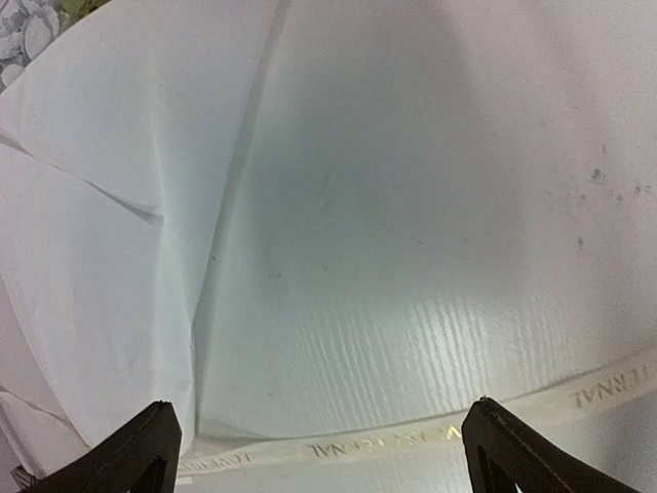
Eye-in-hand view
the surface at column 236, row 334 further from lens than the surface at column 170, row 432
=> yes
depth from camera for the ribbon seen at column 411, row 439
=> 17.6 cm
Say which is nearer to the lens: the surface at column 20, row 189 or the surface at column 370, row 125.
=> the surface at column 370, row 125
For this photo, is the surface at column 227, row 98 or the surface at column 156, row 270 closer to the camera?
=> the surface at column 227, row 98
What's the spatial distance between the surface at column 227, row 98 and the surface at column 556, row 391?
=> 23.3 cm
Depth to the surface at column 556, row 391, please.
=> 14.6 cm
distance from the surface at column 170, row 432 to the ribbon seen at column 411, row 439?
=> 13.8 cm
